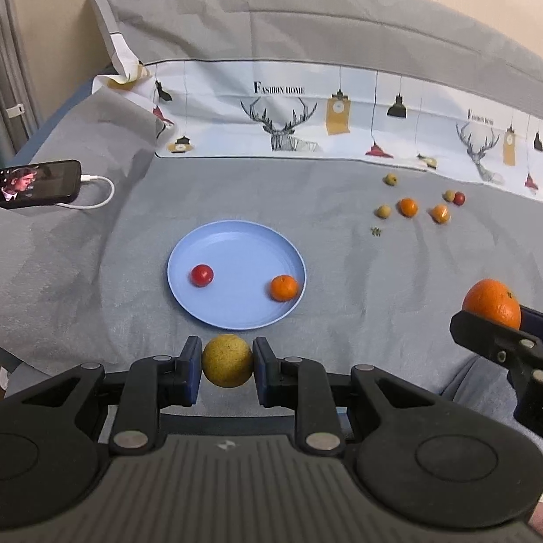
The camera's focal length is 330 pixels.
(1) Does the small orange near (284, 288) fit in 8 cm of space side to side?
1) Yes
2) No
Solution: 1
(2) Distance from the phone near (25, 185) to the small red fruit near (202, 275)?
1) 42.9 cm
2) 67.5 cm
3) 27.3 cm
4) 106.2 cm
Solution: 3
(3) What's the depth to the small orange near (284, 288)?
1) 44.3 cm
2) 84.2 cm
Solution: 1
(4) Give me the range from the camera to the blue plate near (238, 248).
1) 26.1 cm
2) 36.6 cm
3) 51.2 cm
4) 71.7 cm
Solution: 3
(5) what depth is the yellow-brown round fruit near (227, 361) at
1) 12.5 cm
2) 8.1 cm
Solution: 1
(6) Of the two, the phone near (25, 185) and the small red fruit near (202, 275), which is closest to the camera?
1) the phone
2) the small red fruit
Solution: 1
